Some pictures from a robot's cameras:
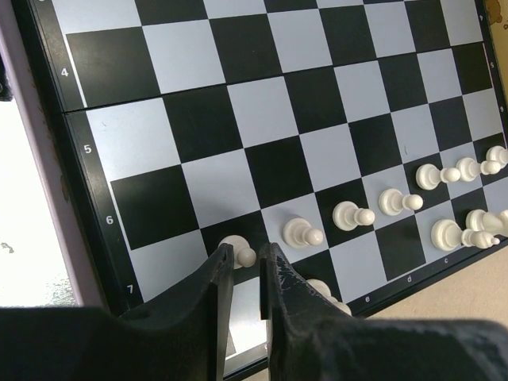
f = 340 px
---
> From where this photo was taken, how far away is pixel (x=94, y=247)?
14.7 centimeters
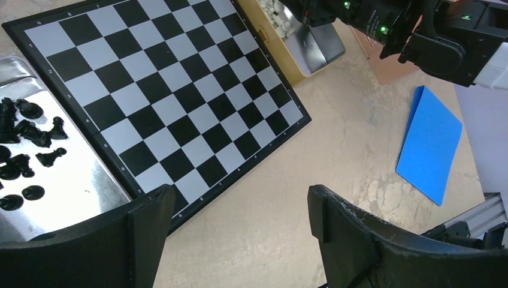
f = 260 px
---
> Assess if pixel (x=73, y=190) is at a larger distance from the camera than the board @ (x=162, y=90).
no
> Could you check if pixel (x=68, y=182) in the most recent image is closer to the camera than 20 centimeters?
no
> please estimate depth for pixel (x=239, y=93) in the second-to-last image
17.0 centimeters
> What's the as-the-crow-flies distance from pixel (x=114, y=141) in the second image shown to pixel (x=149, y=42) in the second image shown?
13.2 centimeters
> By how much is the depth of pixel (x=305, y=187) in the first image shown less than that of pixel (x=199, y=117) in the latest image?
16.0 centimeters
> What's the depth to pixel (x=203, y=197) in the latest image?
32.5 centimeters
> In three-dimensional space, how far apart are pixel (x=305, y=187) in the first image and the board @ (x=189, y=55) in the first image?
8.6 centimeters
